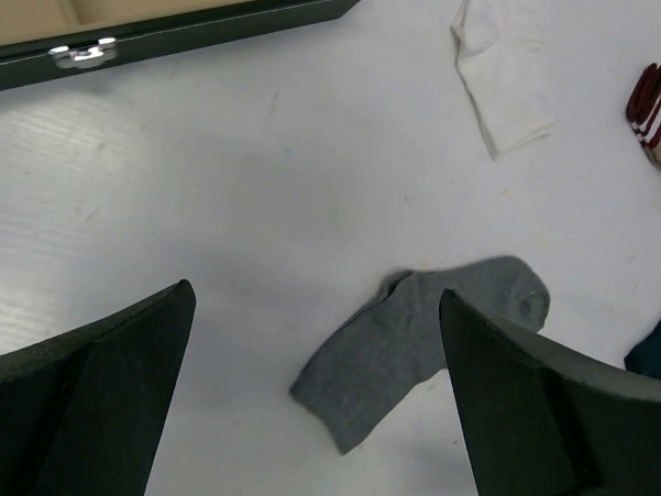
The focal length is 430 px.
- Looking from the camera, how much further away is the surface at (267, 277) than the surface at (514, 425) in centimetres? Digits only.
= 21.1
- Depth ordering question: the surface at (6, 268) in front of the surface at (645, 46) relative to the camera? (Y/N)
= Y.
- which one closer to camera, the surface at (341, 318) or the surface at (654, 265)?
= surface at (341, 318)
- Tell me how far into the scene the surface at (445, 299) sits, measured from the camera. Give it in centimetres. Digits only.
= 14.7
- Please estimate how far the surface at (267, 277) lies from the surface at (445, 299). Give it in centimetres. Digits only.
= 17.4
- What is the distance between the surface at (654, 265) and the surface at (341, 318), measured point to point in centimetres? Digits only.
= 41.6
- Distance of the surface at (514, 425) relative to the surface at (645, 46) in centimetres? Digits only.
= 53.7
